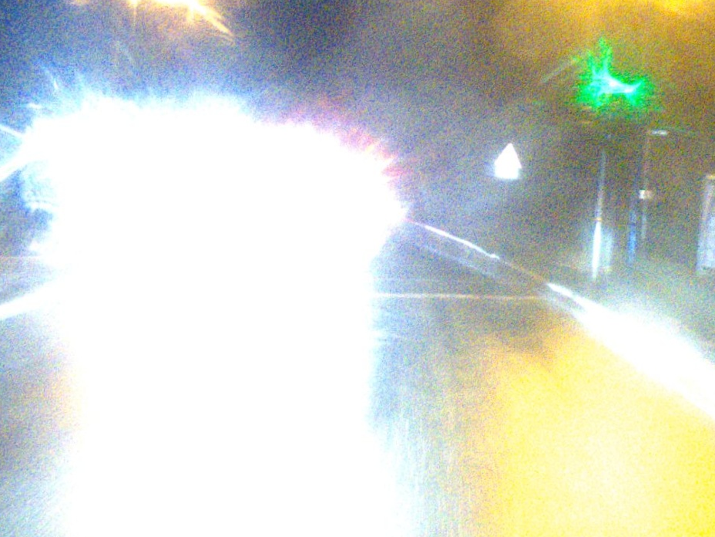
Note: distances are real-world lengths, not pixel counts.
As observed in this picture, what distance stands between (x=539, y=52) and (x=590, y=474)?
34334 mm

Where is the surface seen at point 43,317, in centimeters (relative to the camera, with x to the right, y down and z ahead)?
(-373, 54, 1555)

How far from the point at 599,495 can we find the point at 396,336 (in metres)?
7.10

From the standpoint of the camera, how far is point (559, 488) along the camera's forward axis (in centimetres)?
665

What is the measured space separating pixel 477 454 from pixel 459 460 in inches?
11.0

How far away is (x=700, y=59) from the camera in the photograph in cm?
2925

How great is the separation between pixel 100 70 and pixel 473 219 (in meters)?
17.3

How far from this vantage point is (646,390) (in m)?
9.86

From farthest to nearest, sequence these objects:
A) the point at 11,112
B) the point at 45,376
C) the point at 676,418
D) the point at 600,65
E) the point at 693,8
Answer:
1. the point at 600,65
2. the point at 693,8
3. the point at 11,112
4. the point at 45,376
5. the point at 676,418

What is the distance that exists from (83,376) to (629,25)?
2677 centimetres

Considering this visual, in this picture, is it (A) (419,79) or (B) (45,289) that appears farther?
(A) (419,79)

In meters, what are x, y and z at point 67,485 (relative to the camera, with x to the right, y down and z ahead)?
(-1.47, 1.05, 6.67)

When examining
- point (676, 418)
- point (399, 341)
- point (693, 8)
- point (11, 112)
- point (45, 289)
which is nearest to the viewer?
point (676, 418)

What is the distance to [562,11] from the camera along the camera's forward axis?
39.8 m

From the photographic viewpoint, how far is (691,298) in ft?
55.6

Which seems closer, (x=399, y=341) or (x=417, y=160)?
(x=399, y=341)

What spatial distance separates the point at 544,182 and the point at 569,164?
1.01 metres

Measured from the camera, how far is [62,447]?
7868mm

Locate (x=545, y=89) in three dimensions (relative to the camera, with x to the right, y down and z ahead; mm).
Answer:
(6130, -5561, 40110)

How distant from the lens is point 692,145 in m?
29.3

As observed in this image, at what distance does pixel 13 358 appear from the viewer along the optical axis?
38.9ft

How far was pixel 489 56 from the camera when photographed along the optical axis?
132 feet

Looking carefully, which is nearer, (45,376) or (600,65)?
(45,376)
